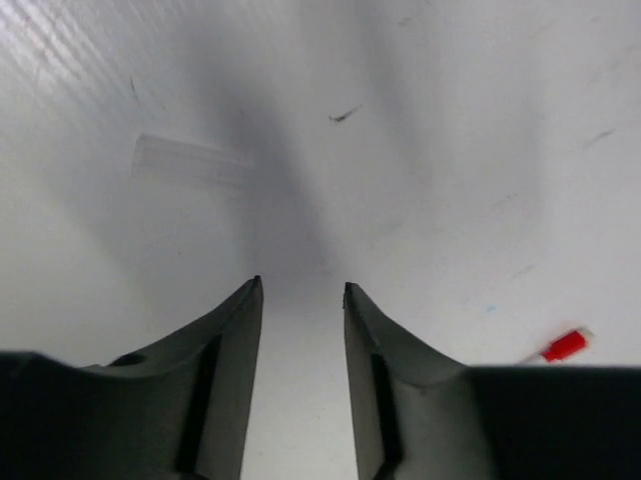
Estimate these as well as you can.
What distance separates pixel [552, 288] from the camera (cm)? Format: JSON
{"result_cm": 26.8}
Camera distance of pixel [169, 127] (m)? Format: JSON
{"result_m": 0.142}
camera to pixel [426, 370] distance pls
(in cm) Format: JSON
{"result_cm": 7.0}
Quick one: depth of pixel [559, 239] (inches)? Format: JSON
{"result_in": 9.5}
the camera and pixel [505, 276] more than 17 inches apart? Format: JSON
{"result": false}
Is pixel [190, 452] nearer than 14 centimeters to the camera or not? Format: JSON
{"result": true}
